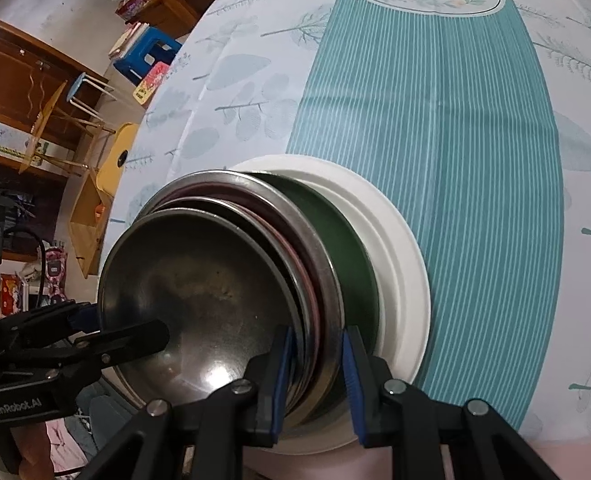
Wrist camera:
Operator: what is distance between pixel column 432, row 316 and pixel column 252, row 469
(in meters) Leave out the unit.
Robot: 0.209
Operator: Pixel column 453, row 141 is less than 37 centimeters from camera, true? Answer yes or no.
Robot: Yes.
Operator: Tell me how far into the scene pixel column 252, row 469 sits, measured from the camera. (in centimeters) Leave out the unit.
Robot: 18.7
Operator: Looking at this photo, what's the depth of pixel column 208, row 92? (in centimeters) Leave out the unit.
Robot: 28.5
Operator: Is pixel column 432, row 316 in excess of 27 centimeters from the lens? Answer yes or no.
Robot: No.
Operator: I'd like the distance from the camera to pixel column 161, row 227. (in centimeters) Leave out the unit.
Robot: 12.9
